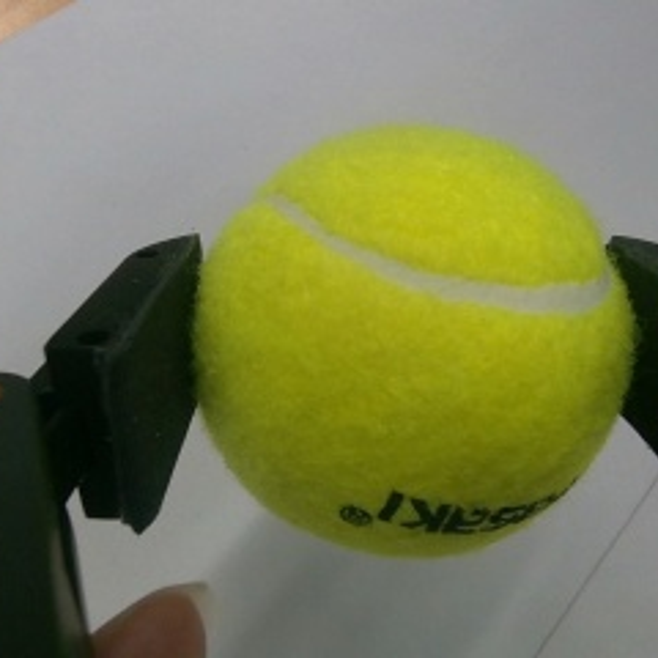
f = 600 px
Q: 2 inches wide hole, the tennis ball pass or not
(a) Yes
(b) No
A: b
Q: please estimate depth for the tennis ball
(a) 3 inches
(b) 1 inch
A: a
